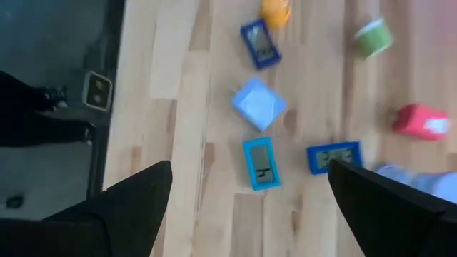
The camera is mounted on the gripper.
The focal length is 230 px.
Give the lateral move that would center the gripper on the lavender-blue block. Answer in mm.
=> right by 22 millimetres
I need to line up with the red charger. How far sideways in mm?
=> right by 206 millimetres
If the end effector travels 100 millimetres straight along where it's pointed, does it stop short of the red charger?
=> yes
